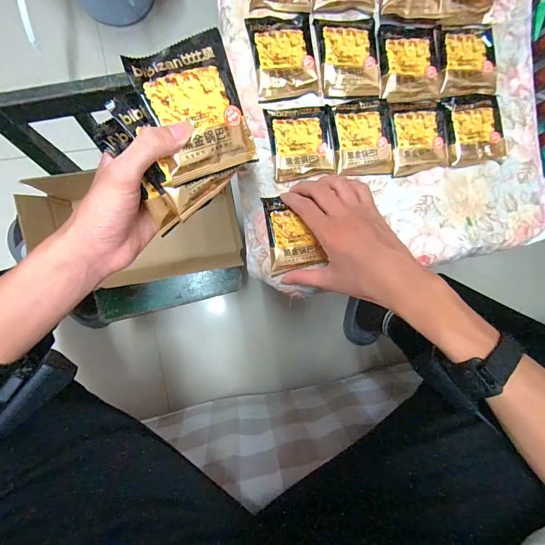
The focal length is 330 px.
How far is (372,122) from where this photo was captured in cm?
40.6

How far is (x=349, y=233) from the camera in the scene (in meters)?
0.33

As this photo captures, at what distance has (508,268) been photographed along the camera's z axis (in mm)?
1295

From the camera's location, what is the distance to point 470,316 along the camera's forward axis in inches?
12.28

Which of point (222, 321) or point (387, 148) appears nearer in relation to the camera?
point (387, 148)

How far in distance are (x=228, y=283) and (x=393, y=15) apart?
18.18 inches

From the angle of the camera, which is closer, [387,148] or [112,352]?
[387,148]

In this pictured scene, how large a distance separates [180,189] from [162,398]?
70.9cm

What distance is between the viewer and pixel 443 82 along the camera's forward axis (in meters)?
0.42

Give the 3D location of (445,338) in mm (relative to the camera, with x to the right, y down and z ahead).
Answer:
(162, 61, 312)

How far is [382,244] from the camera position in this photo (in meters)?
0.33

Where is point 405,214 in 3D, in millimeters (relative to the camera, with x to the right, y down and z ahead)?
(172, -75, 432)

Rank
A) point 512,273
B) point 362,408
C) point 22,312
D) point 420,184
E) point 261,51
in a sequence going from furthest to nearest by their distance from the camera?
1. point 512,273
2. point 362,408
3. point 420,184
4. point 261,51
5. point 22,312

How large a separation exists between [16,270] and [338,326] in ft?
2.49

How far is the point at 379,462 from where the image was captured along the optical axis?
447 mm

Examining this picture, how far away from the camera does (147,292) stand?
0.60m

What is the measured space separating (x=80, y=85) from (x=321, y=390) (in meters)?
0.70

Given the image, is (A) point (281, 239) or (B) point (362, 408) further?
(B) point (362, 408)

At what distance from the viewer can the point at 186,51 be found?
0.818ft

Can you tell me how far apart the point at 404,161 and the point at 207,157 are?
10.68 inches

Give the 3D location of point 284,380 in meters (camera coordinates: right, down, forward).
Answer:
(0.031, 0.284, 0.878)

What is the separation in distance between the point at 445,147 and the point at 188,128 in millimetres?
341

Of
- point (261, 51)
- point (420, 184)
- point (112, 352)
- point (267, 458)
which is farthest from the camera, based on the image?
point (112, 352)
